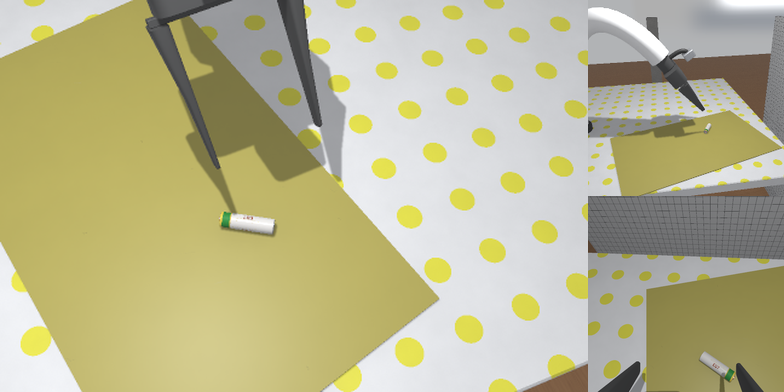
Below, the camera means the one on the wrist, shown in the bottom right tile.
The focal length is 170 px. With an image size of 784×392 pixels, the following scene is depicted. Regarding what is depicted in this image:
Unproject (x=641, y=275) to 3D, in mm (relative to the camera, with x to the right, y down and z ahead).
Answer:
(-90, -37, 358)

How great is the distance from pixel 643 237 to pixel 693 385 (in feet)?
2.101

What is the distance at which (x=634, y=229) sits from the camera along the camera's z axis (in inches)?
27.70

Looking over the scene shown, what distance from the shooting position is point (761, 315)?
0.277 meters

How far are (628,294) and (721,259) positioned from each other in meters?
0.198

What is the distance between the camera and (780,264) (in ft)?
1.093

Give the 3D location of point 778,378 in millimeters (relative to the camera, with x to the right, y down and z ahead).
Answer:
(124, 112, 224)

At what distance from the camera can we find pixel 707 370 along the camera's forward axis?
9.51 inches

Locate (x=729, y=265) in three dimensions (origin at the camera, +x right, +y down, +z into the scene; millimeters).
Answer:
(88, -58, 347)

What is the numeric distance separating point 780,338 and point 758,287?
0.097 metres

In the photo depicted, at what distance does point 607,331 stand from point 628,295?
0.242 feet

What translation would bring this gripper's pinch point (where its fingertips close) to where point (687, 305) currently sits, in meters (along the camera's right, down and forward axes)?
(0.000, -0.048, 0.143)

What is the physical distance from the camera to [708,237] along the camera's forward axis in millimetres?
679

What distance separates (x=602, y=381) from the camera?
0.254 m

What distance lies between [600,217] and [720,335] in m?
0.664

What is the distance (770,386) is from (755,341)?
0.199 feet

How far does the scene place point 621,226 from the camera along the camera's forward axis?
70.3 cm

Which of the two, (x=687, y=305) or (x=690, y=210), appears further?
(x=690, y=210)

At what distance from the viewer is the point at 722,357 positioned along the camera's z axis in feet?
0.814

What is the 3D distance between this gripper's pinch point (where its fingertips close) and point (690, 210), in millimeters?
562

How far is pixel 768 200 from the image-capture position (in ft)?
1.720
